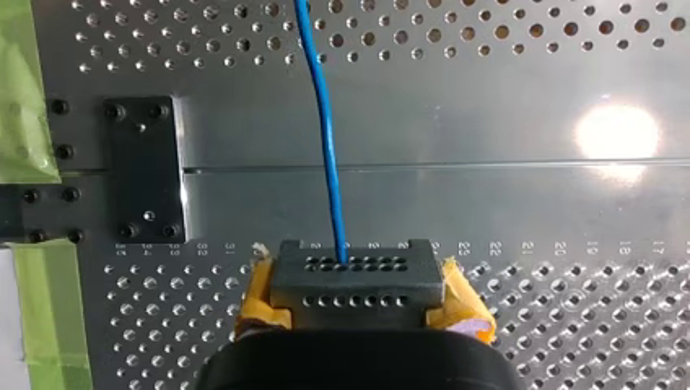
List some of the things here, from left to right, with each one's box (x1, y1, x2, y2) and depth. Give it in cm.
1. green tape: [0, 0, 60, 184]; 33.7 cm
2. black metal plate: [0, 185, 23, 240]; 35.9 cm
3. green tape: [8, 240, 93, 390]; 35.9 cm
4. black metal plate: [104, 96, 187, 244]; 33.4 cm

